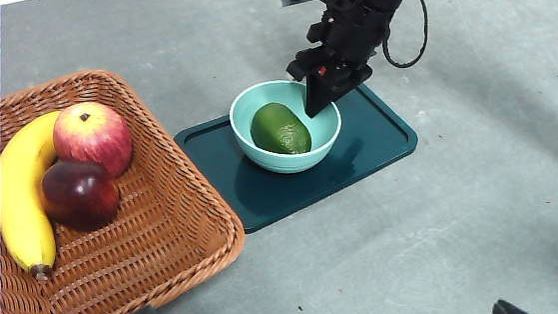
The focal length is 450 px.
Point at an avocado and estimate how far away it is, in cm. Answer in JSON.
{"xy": [280, 129], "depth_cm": 49.5}
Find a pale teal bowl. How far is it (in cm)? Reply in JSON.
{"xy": [262, 159], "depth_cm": 48.1}
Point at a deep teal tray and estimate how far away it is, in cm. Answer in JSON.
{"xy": [374, 148], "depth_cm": 55.6}
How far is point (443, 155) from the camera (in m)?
0.565
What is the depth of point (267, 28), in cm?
69.2
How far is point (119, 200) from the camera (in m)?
0.439
